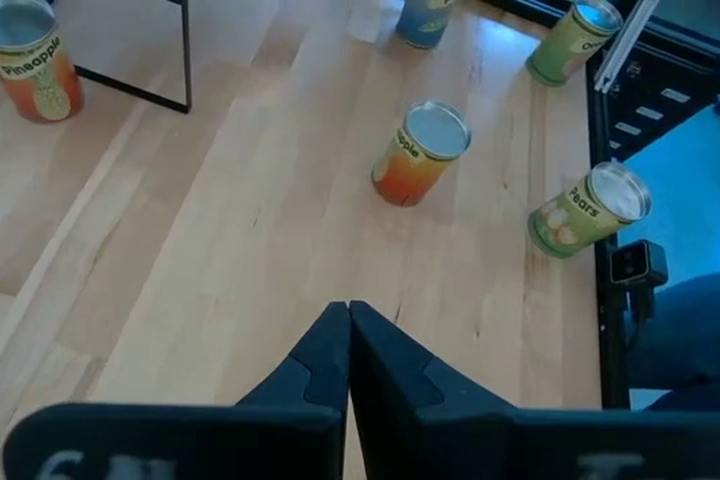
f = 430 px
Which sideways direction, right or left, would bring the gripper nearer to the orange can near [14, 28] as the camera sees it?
Left.
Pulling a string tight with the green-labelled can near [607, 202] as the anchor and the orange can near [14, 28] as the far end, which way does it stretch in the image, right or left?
Left.
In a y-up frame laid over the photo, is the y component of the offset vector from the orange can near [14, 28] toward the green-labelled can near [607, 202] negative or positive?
Negative.
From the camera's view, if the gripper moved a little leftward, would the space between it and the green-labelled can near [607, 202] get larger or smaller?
Larger.
